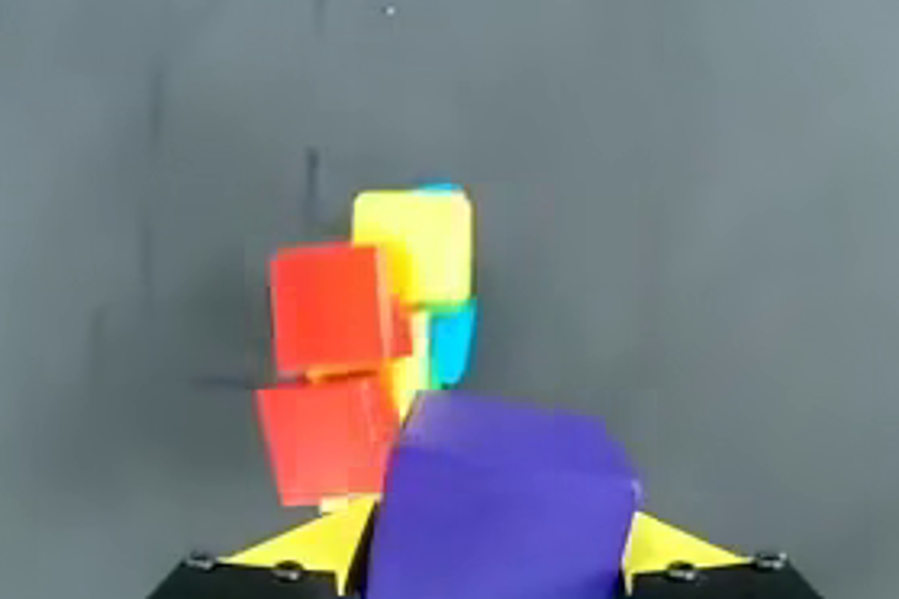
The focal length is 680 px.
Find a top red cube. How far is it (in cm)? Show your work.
Position in the image: (339, 323)
Edges: (335, 244), (342, 370)
Size in pixels = √((342 - 335)² + (370 - 244)²) = 126 px
Real size ≈ 3.1 cm
Distance from the camera = focal length × real size / size in pixels = 680 × 3.1 / 126 = 16.7 cm
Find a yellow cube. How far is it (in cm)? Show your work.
Position in the image: (420, 227)
Edges: (412, 191), (412, 304)
Size in pixels = 304 - 191 = 113 px
Real size ≈ 3.2 cm
Distance from the camera = focal length × real size / size in pixels = 680 × 3.2 / 113 = 19.3 cm
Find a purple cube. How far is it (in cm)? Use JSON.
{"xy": [510, 500], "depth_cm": 7.6}
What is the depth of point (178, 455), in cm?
28.7
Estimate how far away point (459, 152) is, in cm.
28.2
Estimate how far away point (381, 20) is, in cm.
28.8
